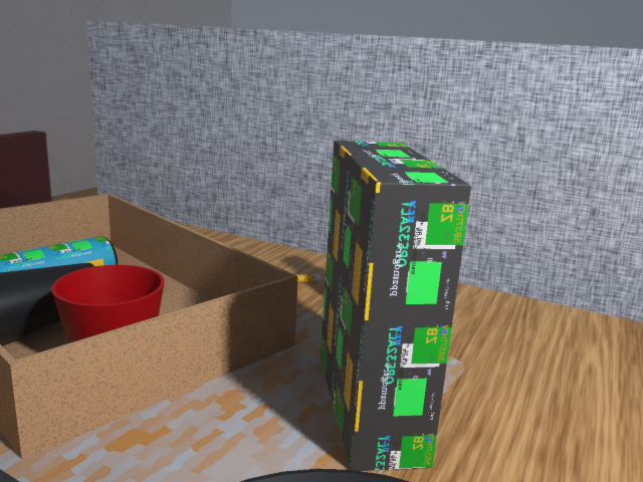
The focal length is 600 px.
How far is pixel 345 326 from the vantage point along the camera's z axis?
45.1cm

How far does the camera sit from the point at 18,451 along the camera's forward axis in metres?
0.420

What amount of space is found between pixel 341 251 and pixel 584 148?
447 mm

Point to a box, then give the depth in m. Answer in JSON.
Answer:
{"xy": [390, 299], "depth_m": 0.385}

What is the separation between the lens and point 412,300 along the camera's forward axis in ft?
1.271

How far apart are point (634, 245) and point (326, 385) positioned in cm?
47.3

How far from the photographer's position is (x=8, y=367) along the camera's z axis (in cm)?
39.8

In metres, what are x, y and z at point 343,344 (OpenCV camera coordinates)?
(0.017, 0.080, 0.458)

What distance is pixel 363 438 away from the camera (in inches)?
16.40

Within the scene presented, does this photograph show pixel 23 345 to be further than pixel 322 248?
No

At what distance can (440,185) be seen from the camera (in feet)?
1.196

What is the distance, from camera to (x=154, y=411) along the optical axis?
0.480 m

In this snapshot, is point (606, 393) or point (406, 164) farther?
point (606, 393)

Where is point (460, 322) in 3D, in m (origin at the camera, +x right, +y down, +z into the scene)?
(0.156, 0.092, 0.670)

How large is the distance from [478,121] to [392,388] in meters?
0.504

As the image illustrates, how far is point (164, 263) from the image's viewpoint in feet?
2.433

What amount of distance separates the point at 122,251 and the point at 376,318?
52.7cm

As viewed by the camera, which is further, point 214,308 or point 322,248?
point 322,248
